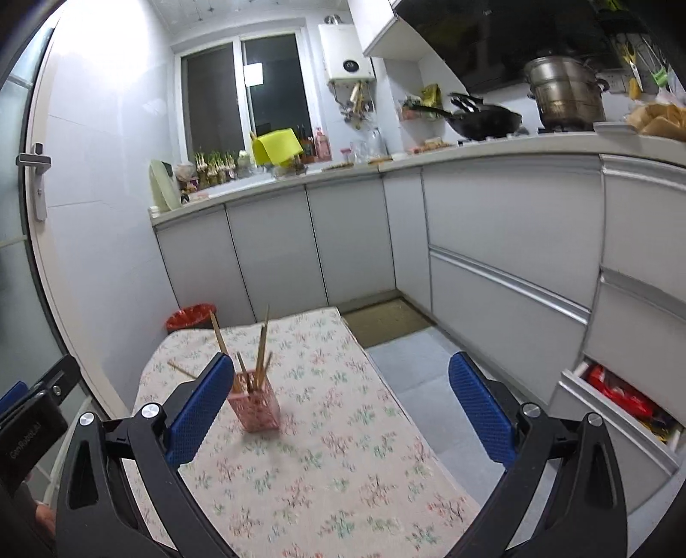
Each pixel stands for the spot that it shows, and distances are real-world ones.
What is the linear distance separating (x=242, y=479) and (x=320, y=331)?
0.470m

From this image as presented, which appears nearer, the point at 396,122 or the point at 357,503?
the point at 357,503

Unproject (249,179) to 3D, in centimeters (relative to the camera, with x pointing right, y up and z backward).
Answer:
(-64.3, 68.9, -163.0)

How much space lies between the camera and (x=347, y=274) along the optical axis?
1405 mm

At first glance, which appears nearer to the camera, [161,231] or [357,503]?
[357,503]

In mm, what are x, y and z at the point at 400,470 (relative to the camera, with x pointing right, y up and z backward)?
(83, -277, -309)

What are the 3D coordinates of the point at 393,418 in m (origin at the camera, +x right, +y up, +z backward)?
(0.086, -0.239, -0.411)

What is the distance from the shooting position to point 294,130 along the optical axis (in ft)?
5.622

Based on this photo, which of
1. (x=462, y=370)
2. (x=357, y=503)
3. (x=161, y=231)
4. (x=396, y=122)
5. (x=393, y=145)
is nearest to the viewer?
(x=462, y=370)

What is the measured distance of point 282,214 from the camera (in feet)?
4.010

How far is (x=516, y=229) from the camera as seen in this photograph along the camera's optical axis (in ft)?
1.885

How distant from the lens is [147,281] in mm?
922

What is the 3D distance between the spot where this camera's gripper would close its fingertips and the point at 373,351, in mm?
1033

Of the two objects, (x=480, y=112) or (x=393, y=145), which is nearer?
(x=480, y=112)

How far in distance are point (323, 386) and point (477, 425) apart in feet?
1.593

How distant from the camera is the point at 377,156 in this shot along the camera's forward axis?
5.008ft

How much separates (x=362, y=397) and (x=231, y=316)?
1030 mm

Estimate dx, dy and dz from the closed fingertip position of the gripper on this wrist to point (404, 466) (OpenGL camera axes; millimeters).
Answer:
(88, -237, -184)

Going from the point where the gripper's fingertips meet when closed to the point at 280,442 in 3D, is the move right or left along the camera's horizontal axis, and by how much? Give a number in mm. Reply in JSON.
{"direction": "left", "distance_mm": 113}

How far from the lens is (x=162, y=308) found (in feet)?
3.319

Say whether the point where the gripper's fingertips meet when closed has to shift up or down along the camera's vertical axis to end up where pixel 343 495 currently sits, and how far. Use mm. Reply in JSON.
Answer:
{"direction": "down", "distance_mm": 267}

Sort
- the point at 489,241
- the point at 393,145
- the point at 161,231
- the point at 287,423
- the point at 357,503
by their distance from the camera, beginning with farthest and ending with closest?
1. the point at 393,145
2. the point at 161,231
3. the point at 489,241
4. the point at 287,423
5. the point at 357,503

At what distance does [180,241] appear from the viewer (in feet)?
3.665

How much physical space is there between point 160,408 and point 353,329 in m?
1.275

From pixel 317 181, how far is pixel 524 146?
3.159ft

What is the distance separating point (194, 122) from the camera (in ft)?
4.871

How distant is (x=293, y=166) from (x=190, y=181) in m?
0.729
